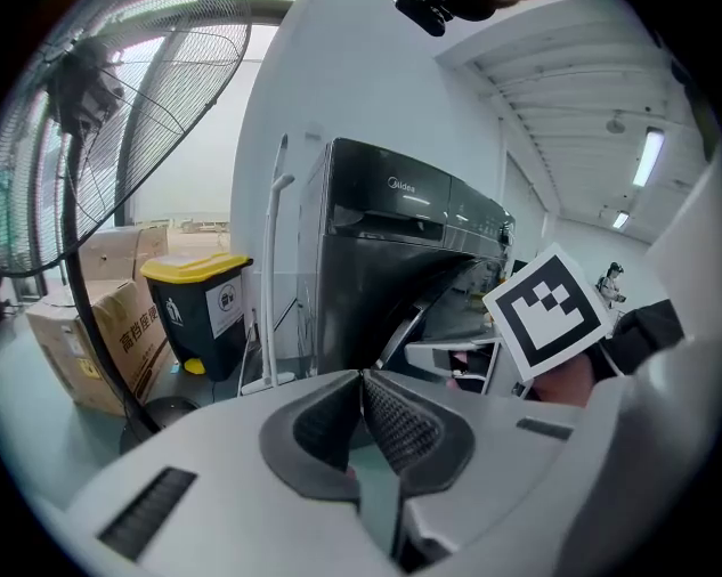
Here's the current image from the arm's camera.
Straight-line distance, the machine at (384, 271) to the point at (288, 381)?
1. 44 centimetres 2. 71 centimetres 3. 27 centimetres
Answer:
2
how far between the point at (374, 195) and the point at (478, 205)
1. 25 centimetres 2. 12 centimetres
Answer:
1
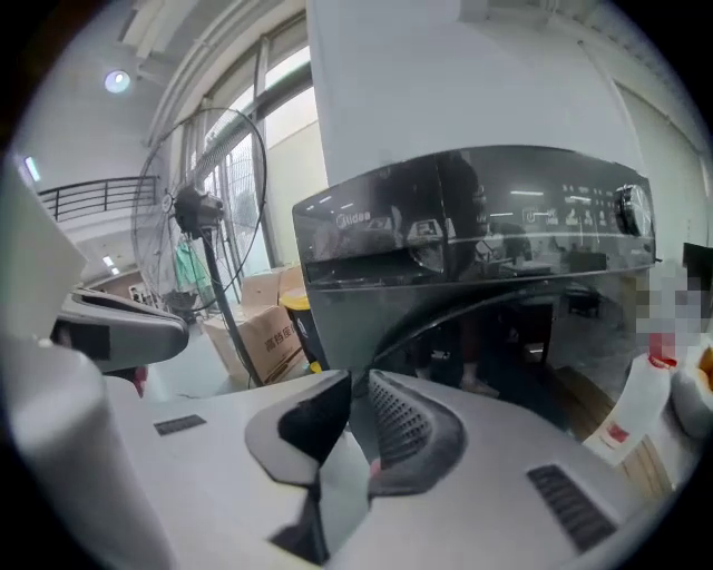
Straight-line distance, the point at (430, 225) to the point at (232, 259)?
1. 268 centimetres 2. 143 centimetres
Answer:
1
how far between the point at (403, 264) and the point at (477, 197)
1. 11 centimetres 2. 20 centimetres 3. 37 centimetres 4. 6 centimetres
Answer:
1
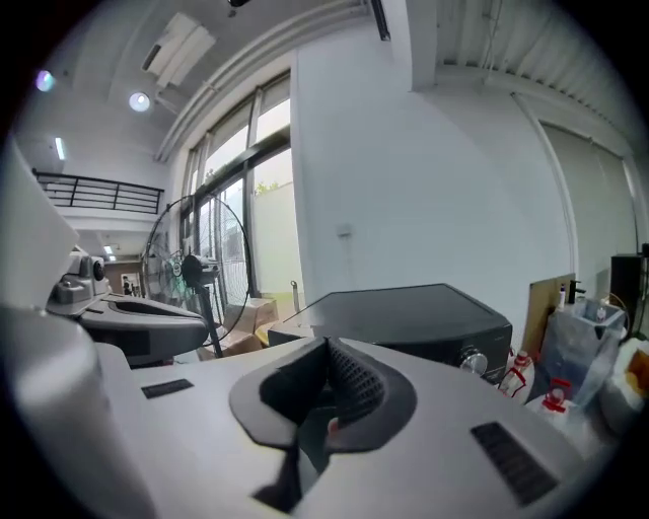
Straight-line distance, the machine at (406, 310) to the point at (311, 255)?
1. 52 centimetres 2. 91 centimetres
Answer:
2
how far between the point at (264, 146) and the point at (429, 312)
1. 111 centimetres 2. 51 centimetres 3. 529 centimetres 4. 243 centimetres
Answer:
4
